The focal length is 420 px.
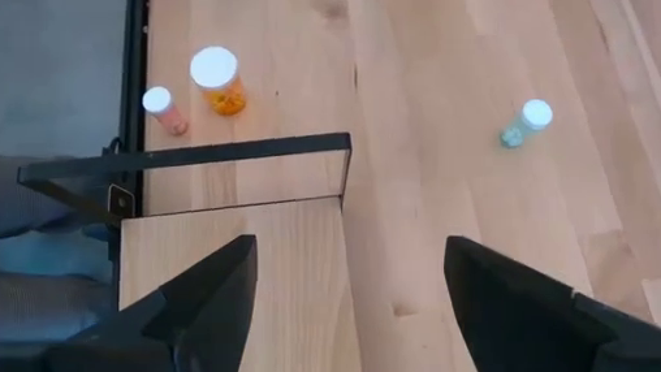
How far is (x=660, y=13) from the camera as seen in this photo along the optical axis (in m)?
0.496

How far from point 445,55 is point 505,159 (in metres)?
0.136

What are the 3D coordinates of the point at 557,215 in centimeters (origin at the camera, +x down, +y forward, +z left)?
(2.9, 42.6, -22.5)

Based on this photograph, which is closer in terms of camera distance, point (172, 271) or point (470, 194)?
point (172, 271)

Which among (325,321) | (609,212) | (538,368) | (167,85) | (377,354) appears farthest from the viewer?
(167,85)

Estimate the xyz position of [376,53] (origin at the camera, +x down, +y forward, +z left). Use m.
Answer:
(-0.150, 0.480, -0.052)

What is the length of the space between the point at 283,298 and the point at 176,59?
30.3cm

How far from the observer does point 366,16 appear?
0.495 m

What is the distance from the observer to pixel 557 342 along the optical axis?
0.218 ft

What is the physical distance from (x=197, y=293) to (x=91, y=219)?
12.68 inches

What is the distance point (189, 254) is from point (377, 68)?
282 mm

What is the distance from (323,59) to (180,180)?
207 mm

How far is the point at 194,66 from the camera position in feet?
1.312

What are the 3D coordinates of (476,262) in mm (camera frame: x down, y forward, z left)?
(16, 89, -30)

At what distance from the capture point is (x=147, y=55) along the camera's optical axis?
48.4 cm

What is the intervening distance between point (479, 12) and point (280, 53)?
23.8 centimetres

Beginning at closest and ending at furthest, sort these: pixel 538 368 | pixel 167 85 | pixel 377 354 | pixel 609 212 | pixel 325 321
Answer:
pixel 538 368 → pixel 325 321 → pixel 377 354 → pixel 609 212 → pixel 167 85

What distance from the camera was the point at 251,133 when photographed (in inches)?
17.79

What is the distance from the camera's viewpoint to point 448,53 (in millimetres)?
481

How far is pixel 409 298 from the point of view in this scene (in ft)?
1.320

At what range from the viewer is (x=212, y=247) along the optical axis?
370mm

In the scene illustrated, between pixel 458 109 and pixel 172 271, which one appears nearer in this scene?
pixel 172 271
